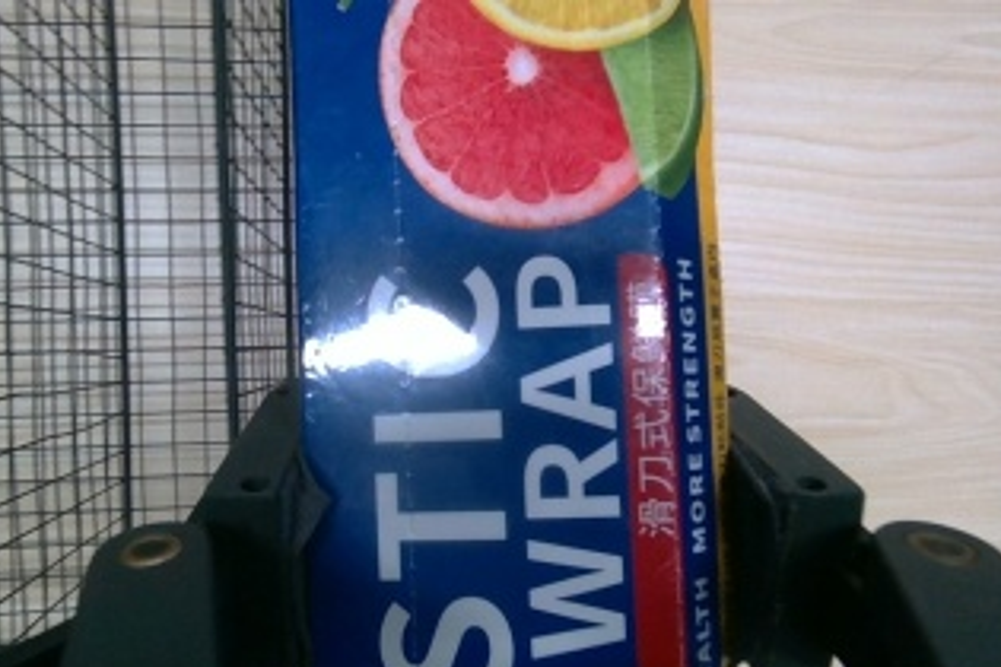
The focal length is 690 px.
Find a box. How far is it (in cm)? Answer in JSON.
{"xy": [510, 246], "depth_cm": 7.8}
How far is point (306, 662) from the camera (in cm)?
7.8
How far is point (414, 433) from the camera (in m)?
0.08
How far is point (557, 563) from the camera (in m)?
0.08
